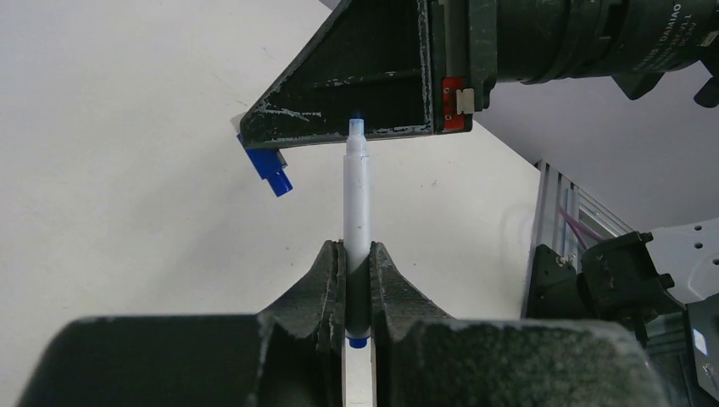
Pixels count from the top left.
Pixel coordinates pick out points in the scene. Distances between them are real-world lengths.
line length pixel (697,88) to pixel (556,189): 23 cm
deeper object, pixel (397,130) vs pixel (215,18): pixel (215,18)
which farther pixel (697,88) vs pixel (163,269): pixel (697,88)
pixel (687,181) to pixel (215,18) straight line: 76 cm
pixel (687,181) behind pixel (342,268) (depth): 48 cm
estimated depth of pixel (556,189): 64 cm
